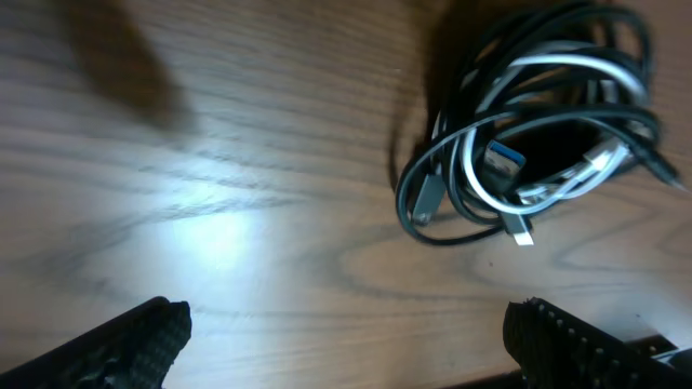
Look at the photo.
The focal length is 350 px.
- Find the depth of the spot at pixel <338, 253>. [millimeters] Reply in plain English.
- The camera is separated from the spot at pixel <338, 253> by 183 millimeters.
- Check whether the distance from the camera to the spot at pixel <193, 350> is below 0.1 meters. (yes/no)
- No
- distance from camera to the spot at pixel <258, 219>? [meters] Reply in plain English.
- The camera sees the spot at pixel <258, 219> at a depth of 0.155 meters.
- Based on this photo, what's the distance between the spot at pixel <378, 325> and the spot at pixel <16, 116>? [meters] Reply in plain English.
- The real-world distance between the spot at pixel <378, 325> and the spot at pixel <16, 116> is approximately 0.207 meters.
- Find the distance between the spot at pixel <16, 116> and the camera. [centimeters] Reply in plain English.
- The distance between the lens and the spot at pixel <16, 116> is 10.5 centimeters.
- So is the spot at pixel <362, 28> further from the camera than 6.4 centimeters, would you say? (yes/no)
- Yes
